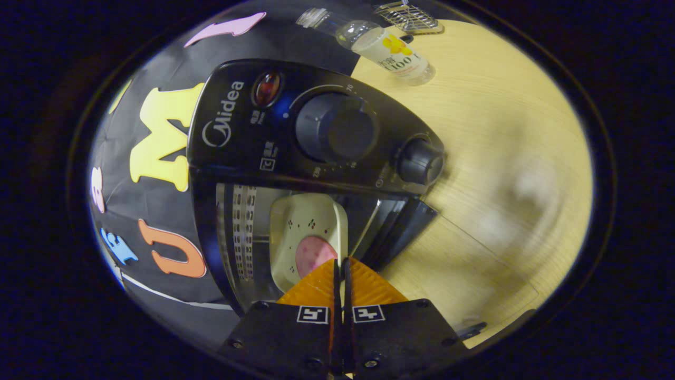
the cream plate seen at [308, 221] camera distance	7 in
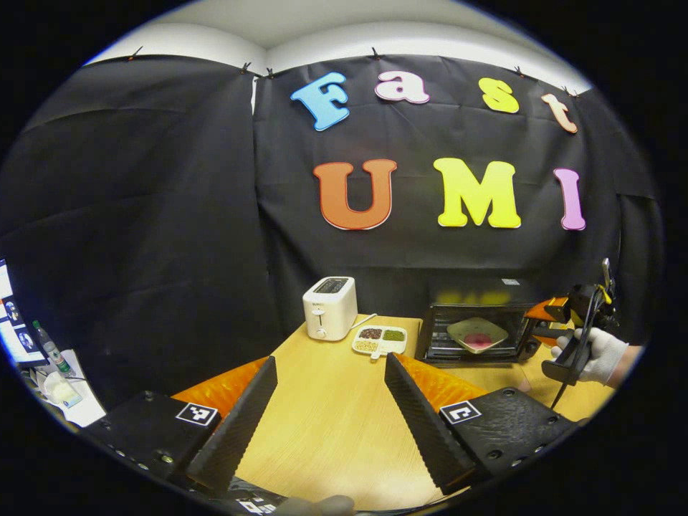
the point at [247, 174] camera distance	30 in
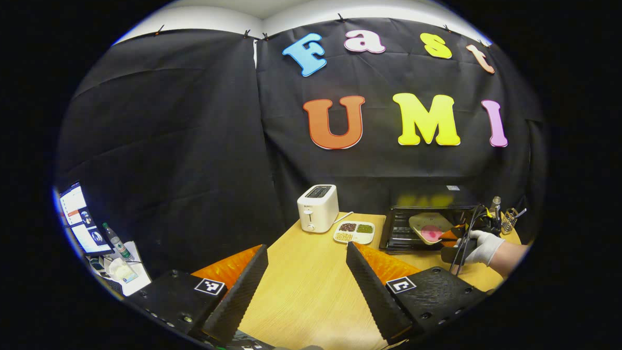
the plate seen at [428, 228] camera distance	17 in
